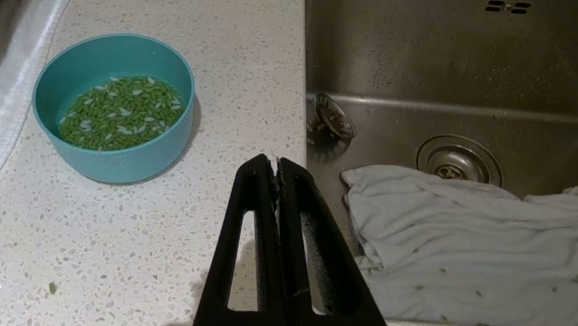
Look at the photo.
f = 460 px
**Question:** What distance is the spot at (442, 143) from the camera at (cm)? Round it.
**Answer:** 67 centimetres

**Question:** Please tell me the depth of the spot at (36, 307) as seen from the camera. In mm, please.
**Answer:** 278 millimetres

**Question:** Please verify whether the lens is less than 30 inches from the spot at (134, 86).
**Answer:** yes

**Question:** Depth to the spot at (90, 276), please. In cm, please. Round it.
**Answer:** 29 centimetres

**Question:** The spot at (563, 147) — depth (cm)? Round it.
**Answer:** 69 centimetres

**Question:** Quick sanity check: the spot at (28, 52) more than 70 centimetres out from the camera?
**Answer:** no

